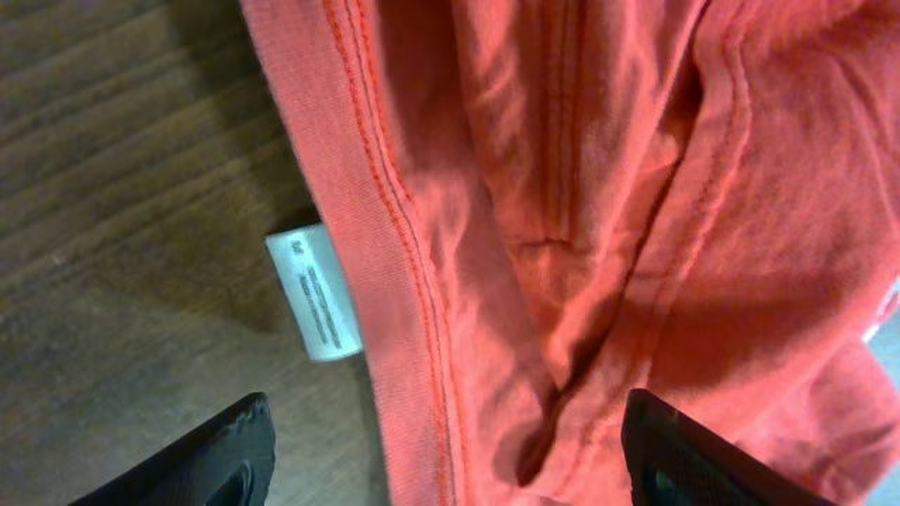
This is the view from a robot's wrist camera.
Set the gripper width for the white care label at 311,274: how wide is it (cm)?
1.5 centimetres
